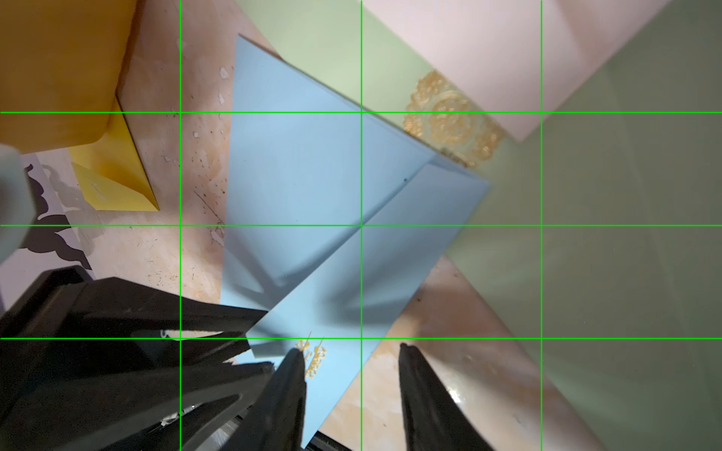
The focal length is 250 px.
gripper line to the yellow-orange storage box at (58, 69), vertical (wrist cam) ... 9.3 cm up.
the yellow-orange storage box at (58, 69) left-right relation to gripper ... Left.
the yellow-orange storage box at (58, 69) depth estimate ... 14.3 cm.
